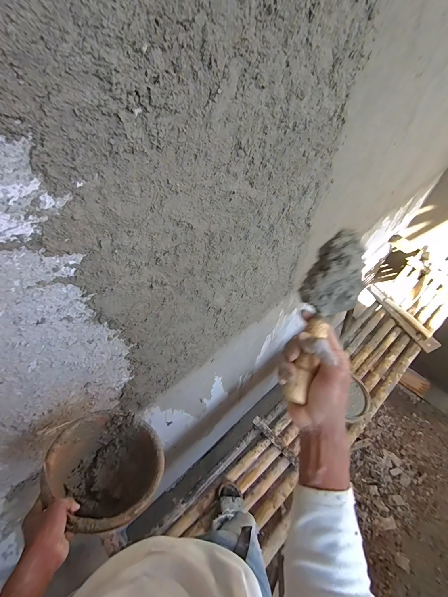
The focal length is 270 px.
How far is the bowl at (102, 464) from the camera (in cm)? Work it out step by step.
Edges: (41, 472), (164, 472)
Actual size ≈ 30.1 cm
Apparent size = 164 − 41 = 123 px
Depth = focal length × actual size ÷ apparent size = 270 × 30.1 ÷ 123 = 66.1 cm
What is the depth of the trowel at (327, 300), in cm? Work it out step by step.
Edges: (355, 231), (286, 399)
Actual size ≈ 27.6 cm
Apparent size = √((355 − 286)² + (399 − 231)²) = 182 px
Depth = focal length × actual size ÷ apparent size = 270 × 27.6 ÷ 182 = 40.9 cm
